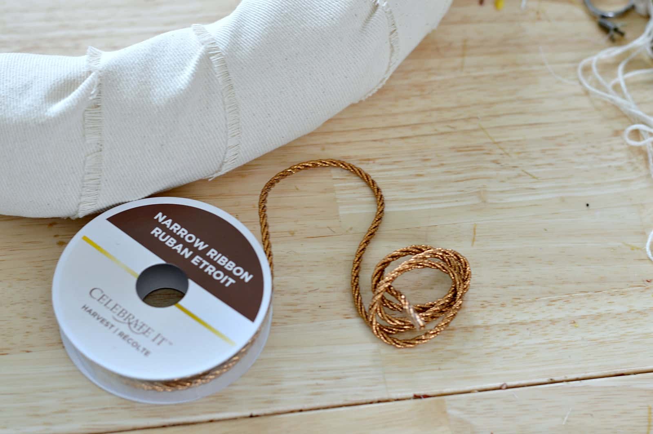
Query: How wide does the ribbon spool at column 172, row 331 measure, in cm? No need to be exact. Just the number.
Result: 7
